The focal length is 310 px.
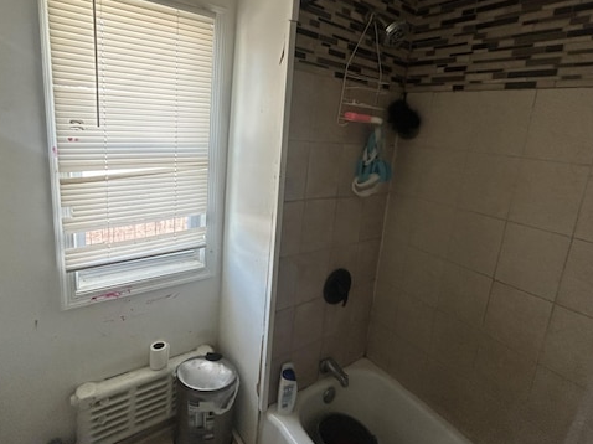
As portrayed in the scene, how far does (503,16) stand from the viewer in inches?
43.1

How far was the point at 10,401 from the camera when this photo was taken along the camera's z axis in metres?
1.18

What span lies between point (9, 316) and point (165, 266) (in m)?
0.54

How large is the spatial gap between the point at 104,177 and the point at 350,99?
1.02m

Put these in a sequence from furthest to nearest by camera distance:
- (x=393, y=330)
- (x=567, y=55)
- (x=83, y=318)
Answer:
(x=393, y=330) → (x=83, y=318) → (x=567, y=55)

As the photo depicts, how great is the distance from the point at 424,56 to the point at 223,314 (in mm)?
1553

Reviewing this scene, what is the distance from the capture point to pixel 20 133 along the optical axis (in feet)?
3.14

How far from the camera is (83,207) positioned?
114 cm

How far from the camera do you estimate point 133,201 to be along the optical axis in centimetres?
125

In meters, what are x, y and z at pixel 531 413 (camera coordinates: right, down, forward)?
(0.85, 0.68, 1.22)

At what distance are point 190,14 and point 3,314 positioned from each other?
130cm

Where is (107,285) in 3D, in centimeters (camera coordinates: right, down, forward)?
(-77, 25, 126)

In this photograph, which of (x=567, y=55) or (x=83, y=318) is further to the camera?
(x=83, y=318)

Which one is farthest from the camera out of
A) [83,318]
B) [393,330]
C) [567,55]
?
[393,330]

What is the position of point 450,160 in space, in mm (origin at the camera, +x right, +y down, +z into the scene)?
(663, -273, 1322)

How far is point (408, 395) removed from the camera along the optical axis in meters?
1.59

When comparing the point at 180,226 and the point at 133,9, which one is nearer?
the point at 133,9

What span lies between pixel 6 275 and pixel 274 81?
1.15 meters

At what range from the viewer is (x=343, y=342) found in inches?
64.6

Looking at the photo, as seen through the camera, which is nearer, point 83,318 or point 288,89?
point 288,89

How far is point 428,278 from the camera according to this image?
57.4 inches

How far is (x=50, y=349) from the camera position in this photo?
3.98ft

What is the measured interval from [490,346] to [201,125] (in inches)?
58.7
